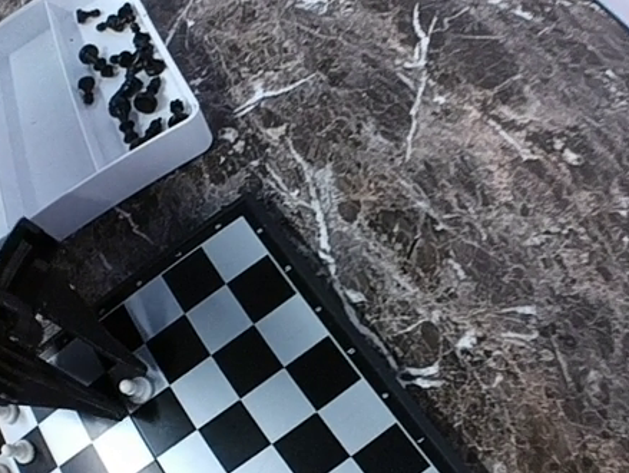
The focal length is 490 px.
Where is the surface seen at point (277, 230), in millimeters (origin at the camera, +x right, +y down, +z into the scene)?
(-23, -4, 308)

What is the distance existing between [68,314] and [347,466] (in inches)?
6.62

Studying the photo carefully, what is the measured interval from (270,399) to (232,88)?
0.794 ft

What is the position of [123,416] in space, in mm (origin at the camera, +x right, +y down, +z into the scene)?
(-117, 106, 268)

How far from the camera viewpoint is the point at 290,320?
28.3cm

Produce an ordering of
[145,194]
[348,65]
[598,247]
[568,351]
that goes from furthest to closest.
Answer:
[348,65] > [145,194] > [598,247] > [568,351]

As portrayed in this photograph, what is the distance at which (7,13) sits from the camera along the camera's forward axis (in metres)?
0.479

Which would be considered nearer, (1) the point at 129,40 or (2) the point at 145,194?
(2) the point at 145,194

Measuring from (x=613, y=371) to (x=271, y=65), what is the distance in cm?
34.2

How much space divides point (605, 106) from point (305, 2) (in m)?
0.276

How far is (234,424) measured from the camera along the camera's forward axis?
0.858ft

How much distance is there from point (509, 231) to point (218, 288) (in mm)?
192

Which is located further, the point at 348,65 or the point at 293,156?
the point at 348,65

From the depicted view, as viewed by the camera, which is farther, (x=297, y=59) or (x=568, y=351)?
(x=297, y=59)

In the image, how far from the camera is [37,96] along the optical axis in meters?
0.401

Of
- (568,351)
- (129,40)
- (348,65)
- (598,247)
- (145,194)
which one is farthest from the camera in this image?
(129,40)

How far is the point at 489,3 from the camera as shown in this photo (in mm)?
399

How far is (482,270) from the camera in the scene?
30.1cm

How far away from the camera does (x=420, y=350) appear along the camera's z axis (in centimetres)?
28.5

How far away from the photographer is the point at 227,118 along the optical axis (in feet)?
1.207

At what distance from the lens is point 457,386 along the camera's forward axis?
0.274m

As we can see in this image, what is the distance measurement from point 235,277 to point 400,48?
0.232m

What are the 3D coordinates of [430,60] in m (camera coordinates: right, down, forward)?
(0.092, -0.143, 0.375)
